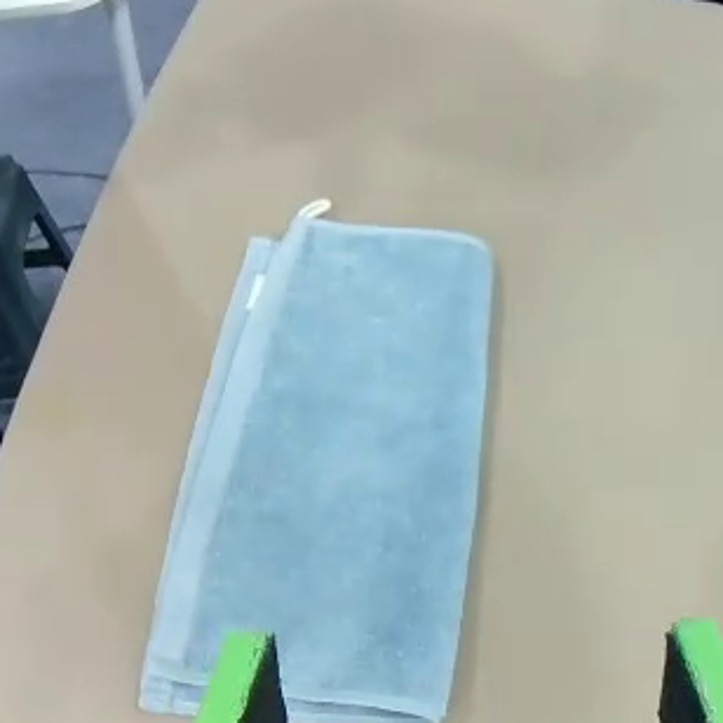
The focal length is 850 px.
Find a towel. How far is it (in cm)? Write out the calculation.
Position in the image: (329, 475)
Edges: (190, 456), (478, 496)
Span in the image = √((478 − 190)² + (496 − 456)²) = 291 px
Actual span ≈ 18.1 cm
Distance = focal length × actual span / span in the image = 850 × 18.1 / 291 = 52.9 cm
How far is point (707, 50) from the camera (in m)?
0.808
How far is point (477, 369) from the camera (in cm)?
55.7
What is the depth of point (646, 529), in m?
0.514
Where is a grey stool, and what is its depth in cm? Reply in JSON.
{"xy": [12, 205], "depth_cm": 125.3}
